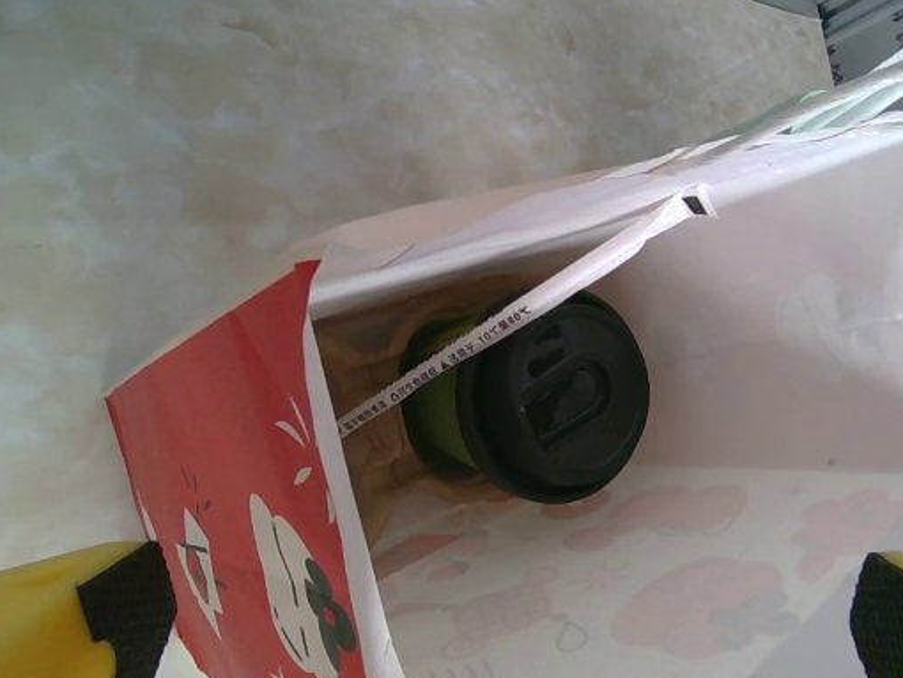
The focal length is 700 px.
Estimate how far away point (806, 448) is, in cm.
26.7
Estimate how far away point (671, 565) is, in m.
0.24
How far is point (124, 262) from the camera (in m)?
0.30
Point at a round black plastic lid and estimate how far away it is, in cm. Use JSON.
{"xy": [551, 402], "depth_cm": 26.8}
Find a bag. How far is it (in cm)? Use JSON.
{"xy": [824, 287], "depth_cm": 24.9}
